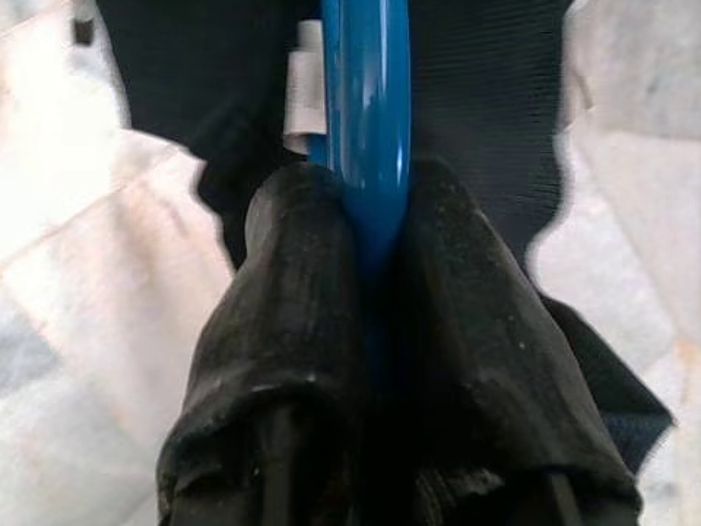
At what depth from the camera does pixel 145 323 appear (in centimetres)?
69.0

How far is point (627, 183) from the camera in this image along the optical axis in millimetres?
870

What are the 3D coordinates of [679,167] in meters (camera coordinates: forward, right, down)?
(0.889, 0.495, -0.144)

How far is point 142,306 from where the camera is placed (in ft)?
2.279

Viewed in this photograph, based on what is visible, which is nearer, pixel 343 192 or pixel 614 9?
pixel 343 192

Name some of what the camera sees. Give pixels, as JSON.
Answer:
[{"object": "blue hanger", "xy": [364, 44]}]

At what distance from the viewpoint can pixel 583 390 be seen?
0.231ft

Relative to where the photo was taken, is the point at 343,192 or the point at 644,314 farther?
the point at 644,314

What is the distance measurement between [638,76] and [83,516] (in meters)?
0.966

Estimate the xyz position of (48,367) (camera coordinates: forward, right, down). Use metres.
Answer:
(0.657, -0.338, 0.117)

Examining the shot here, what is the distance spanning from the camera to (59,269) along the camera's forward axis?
0.689 meters

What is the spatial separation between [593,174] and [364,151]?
2.873ft

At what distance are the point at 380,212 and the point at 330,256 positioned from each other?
11mm

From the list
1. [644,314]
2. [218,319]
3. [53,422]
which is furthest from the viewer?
[644,314]

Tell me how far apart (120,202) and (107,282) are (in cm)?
10.2

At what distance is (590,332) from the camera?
0.119 meters

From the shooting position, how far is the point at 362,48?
0.071 metres

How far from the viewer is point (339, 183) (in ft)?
0.243
